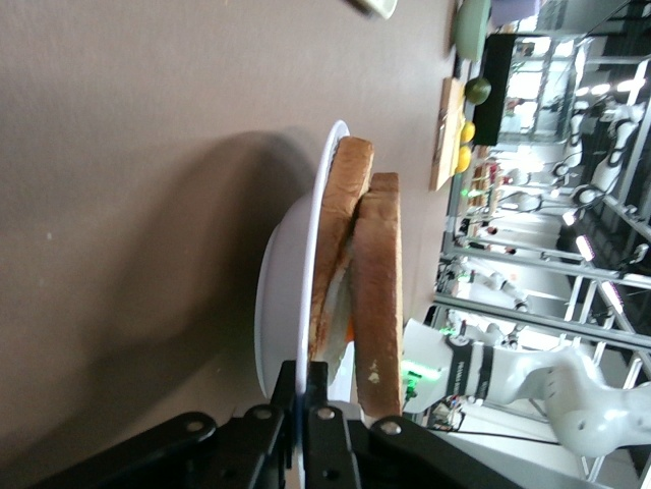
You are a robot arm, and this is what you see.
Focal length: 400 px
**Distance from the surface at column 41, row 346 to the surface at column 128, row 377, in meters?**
Best guess: 0.041 meters.

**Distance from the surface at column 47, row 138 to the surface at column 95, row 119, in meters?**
Best guess: 0.016 meters.

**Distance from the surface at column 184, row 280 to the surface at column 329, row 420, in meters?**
Best guess: 0.093 meters.

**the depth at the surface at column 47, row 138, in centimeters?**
I'd say 10.9 centimeters.

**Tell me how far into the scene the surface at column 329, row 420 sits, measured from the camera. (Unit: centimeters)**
It's 11.5 centimeters away.

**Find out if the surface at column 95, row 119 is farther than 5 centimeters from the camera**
yes

